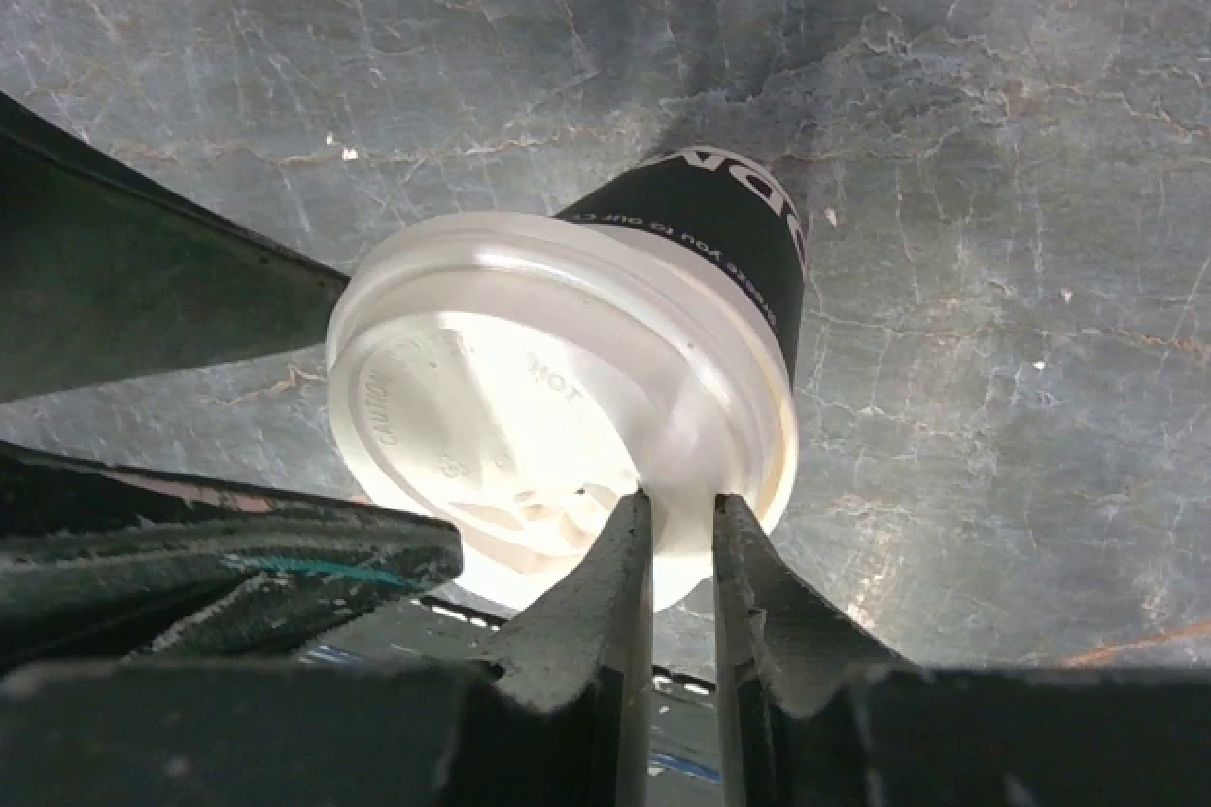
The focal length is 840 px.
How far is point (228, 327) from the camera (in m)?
0.179
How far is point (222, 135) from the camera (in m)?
0.290
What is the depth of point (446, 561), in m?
0.148
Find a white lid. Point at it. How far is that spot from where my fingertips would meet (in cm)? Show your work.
Where the fingertips would meet: pixel (684, 512), depth ≈ 15.0 cm
White lid: pixel (556, 360), depth ≈ 13.5 cm
Ahead = object depth - fingertip depth = 13.5 - 15.0 = -1.5 cm
Right of the fingertips ≈ -2.0 cm
Down from the fingertips ≈ -2.6 cm
Total distance = √(ahead² + right² + down²) = √((-1.5)² + (-2.0)² + (-2.6)²) = 3.6 cm
